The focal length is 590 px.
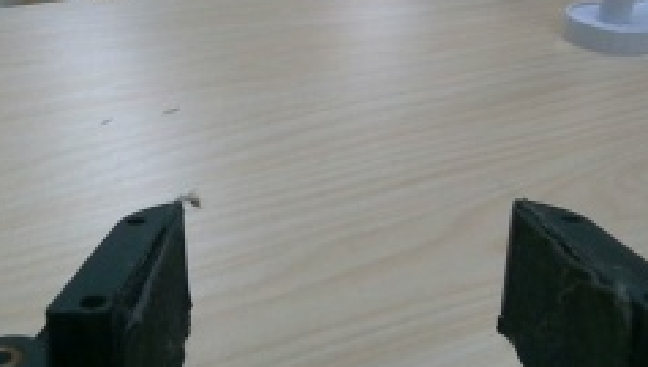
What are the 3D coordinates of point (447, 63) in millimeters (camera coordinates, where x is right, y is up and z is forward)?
(76, 73, 368)

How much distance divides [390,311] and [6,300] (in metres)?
0.130

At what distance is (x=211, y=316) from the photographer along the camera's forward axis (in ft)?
0.639

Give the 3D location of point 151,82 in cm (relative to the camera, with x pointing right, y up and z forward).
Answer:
(-9.6, 5.6, 32.7)

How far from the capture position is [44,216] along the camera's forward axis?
231 mm

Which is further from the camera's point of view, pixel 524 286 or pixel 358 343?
pixel 358 343

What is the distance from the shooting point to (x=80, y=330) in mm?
67

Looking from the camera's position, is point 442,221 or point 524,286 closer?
point 524,286

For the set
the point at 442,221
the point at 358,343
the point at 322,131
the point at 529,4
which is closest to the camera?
the point at 358,343

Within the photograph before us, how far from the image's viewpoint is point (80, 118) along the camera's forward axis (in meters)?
0.292

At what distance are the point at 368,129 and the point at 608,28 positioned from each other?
0.630ft

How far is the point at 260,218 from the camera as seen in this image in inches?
9.33

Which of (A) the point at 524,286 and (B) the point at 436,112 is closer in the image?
(A) the point at 524,286

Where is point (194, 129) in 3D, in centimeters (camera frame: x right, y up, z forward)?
(-6.4, 2.7, 29.0)

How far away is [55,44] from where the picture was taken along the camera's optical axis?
36.4cm

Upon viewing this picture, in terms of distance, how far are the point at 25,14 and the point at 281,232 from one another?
0.288 m

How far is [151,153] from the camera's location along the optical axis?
271 millimetres

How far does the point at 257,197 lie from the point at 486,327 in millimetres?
106

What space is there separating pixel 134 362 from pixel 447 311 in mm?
150

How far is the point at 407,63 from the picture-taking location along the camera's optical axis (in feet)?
1.197

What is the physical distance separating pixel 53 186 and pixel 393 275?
0.147 metres

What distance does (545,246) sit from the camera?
88mm

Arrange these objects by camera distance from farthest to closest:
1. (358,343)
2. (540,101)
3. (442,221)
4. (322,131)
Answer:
(540,101) → (322,131) → (442,221) → (358,343)
